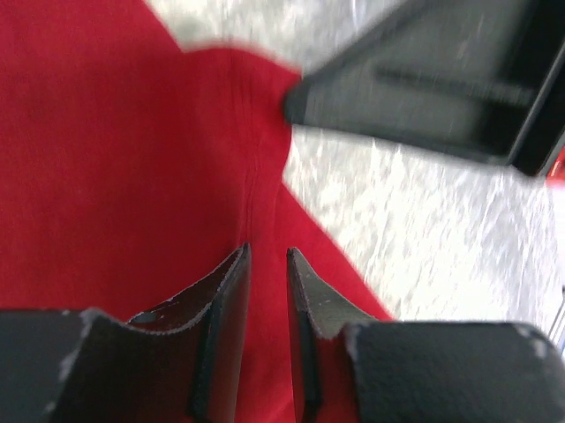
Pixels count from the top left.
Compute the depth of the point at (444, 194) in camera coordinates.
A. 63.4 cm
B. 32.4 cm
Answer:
B
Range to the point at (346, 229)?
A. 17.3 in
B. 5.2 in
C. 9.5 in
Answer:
C
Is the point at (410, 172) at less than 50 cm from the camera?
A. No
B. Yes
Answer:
B
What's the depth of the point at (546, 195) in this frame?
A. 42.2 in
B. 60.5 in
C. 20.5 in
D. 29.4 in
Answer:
C
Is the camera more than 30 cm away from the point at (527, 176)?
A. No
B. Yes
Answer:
A
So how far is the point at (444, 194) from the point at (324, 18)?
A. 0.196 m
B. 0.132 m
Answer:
A
